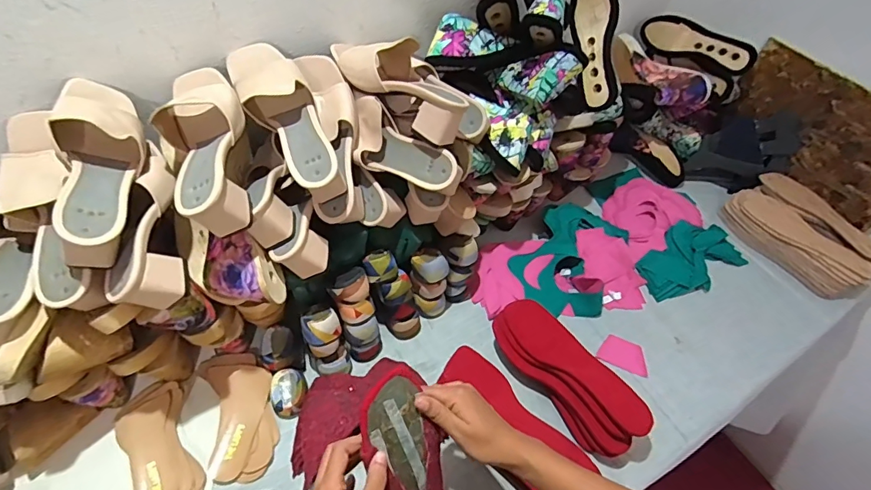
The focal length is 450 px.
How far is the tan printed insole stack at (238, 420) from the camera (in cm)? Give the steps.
Opposite edges: (234, 354), (245, 483)
Actual size ≈ 18.6 cm
Size in the image = √((245 − 234)² + (483 − 354)²) = 129 px
Depth = focal length × actual size / size in the image = 450 × 18.6 / 129 = 64.9 cm
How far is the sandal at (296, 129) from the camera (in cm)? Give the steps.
Opposite edges: (249, 45), (327, 201)
Actual size ≈ 22.8 cm
Size in the image = √((327 − 249)² + (201 − 45)²) = 174 px
Depth = focal length × actual size / size in the image = 450 × 22.8 / 174 = 59.0 cm
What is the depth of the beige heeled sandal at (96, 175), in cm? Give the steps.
Opposite edges: (93, 81), (103, 268)
Actual size ≈ 20.7 cm
Size in the image = √((103 − 93)² + (268 − 81)²) = 187 px
Depth = focal length × actual size / size in the image = 450 × 20.7 / 187 = 49.8 cm
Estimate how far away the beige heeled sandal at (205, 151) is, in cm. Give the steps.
Opposite edges: (184, 74), (231, 233)
Actual size ≈ 20.0 cm
Size in the image = √((231 − 184)² + (233 − 74)²) = 166 px
Depth = focal length × actual size / size in the image = 450 × 20.0 / 166 = 54.2 cm
